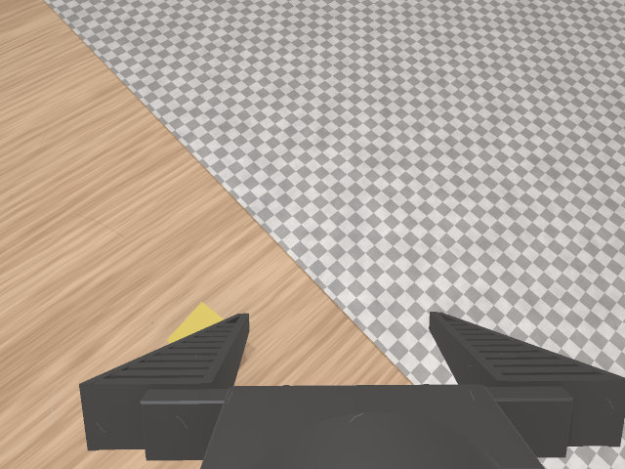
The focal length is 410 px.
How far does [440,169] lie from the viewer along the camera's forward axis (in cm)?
123.7

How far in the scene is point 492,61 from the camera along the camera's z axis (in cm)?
146.4

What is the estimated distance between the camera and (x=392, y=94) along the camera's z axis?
1368mm

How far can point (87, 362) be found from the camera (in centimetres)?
26.7

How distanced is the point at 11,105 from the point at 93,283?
196 mm

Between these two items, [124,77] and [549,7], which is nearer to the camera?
[124,77]

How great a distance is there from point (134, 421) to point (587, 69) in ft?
5.952

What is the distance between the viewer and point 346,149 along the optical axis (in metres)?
1.256

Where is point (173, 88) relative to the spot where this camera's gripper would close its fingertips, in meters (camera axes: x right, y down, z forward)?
(-0.461, -0.508, 1.168)

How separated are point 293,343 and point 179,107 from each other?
119.6 cm

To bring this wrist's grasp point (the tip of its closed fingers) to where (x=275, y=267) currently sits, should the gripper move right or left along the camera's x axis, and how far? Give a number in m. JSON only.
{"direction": "left", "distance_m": 0.038}

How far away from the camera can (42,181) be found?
0.327 metres

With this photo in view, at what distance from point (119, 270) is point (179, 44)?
1.363 meters

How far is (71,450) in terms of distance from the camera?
0.800 ft

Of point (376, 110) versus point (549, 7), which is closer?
point (376, 110)

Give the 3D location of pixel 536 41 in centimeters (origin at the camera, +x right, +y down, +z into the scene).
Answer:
(82.7, -71.1, 152.3)

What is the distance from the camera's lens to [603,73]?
1.460 m

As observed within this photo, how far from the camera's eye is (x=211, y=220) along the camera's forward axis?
1.042 ft

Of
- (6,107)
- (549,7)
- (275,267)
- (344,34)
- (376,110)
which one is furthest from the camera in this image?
(549,7)

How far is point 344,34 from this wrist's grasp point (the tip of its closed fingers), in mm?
1529

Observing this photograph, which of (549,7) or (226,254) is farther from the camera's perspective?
(549,7)

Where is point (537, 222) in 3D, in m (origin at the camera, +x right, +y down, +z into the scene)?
(0.637, -0.035, 1.169)

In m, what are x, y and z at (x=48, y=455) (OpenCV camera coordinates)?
(-0.155, 0.130, 0.242)

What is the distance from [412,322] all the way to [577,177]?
715 millimetres

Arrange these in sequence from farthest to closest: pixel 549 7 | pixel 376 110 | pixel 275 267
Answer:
pixel 549 7
pixel 376 110
pixel 275 267

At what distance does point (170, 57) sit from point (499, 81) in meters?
1.127
